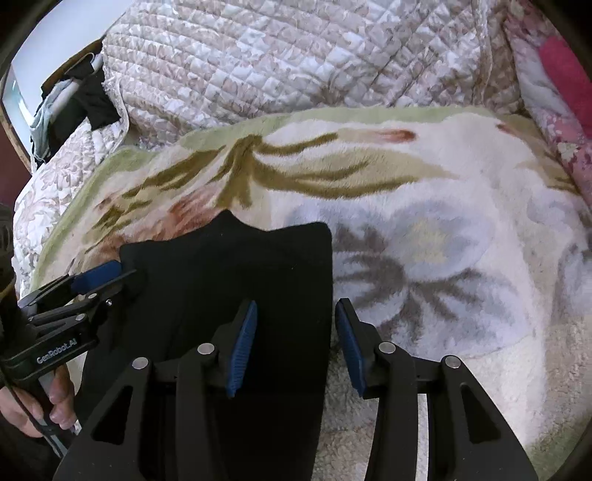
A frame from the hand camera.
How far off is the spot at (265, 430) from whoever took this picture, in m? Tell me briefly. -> The depth of the spot at (265, 430) is 0.085 m.
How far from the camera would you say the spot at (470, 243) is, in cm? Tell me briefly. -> Along the camera's viewing axis, the spot at (470, 243) is 12.7 cm out.
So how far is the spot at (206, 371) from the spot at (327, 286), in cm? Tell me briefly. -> Going straight from the spot at (206, 371) to the spot at (327, 286) covers 8.0 cm.
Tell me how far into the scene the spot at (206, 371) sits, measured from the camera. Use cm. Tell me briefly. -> From the viewpoint of this photo, the spot at (206, 371) is 6.6 cm away.
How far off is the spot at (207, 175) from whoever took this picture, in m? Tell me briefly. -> In camera coordinates, the spot at (207, 175) has a depth of 0.282 m.
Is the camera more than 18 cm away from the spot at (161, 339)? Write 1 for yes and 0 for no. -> 0
